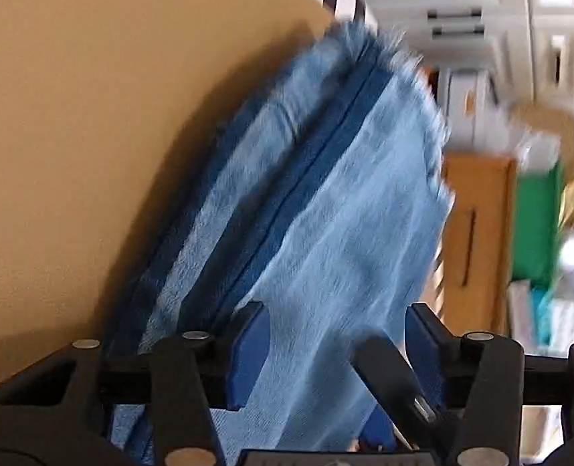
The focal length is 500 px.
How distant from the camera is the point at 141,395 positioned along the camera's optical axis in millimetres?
93

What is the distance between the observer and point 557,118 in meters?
1.279

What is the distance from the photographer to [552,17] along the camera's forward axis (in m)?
0.939

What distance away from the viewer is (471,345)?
98mm

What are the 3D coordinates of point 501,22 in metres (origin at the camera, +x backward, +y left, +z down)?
(-1.006, -0.494, -0.490)

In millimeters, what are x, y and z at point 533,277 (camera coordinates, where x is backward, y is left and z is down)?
(-933, -504, 99)

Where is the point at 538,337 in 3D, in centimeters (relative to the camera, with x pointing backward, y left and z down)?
(-92.9, -51.8, 22.7)

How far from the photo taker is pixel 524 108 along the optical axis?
1.322 metres

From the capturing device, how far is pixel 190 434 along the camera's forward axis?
0.069 metres

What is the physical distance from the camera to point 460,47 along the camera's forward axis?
1138 mm

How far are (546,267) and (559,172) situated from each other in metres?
0.210

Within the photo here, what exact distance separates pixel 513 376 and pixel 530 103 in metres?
1.478

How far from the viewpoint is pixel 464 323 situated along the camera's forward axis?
964 millimetres

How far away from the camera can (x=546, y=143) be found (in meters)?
1.074
